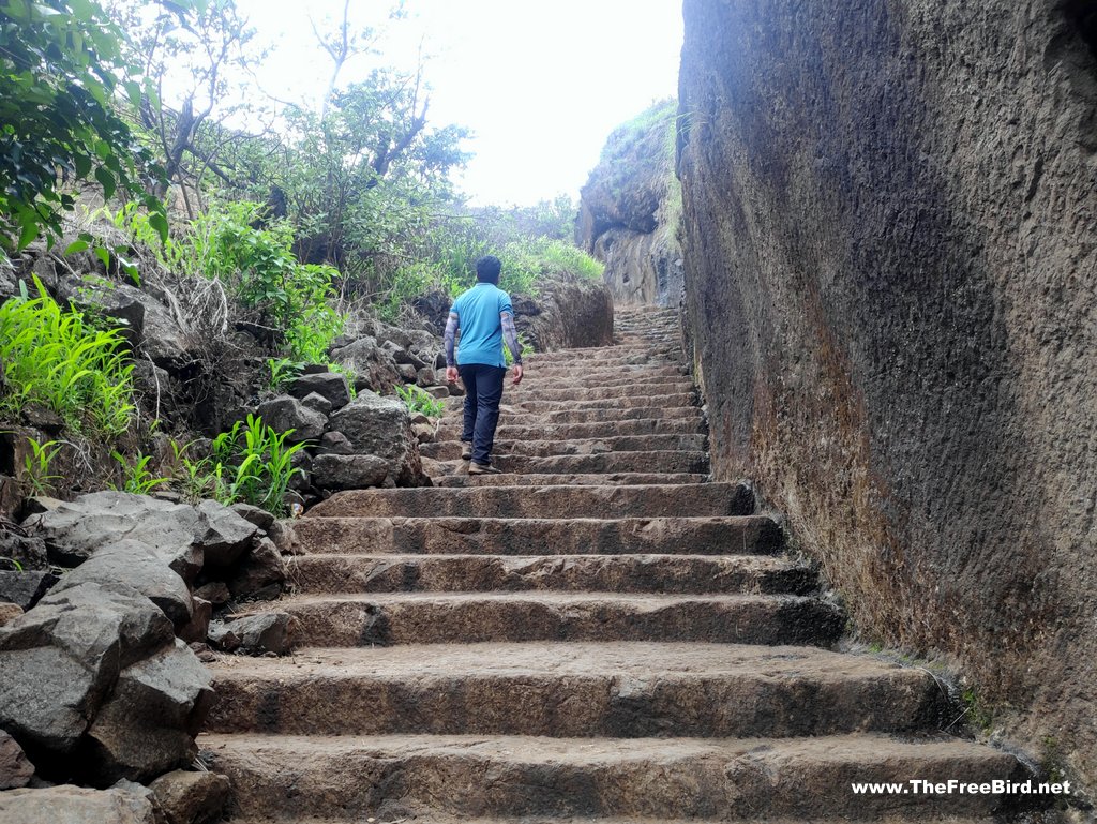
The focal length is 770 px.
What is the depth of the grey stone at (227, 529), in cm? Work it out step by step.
Edges: (211, 499), (211, 568)
Actual size ≈ 29.6 cm
Size in pixels = 568 - 499 = 69 px
Distance = focal length × actual size / size in pixels = 770 × 29.6 / 69 = 330.3 cm
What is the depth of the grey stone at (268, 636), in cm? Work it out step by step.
Edges: (230, 630), (300, 631)
Actual size ≈ 27.8 cm
Size in pixels = √((300 - 230)² + (631 - 630)²) = 70 px
Distance = focal length × actual size / size in pixels = 770 × 27.8 / 70 = 305.8 cm
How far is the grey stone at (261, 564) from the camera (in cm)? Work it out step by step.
Edges: (263, 537), (263, 598)
Actual size ≈ 27.5 cm
Size in pixels = 598 - 537 = 61 px
Distance = focal length × actual size / size in pixels = 770 × 27.5 / 61 = 347.1 cm
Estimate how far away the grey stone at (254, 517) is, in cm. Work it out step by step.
Edges: (230, 505), (270, 528)
Actual size ≈ 22.0 cm
Size in pixels = √((270 - 230)² + (528 - 505)²) = 46 px
Distance = focal length × actual size / size in pixels = 770 × 22.0 / 46 = 368.3 cm
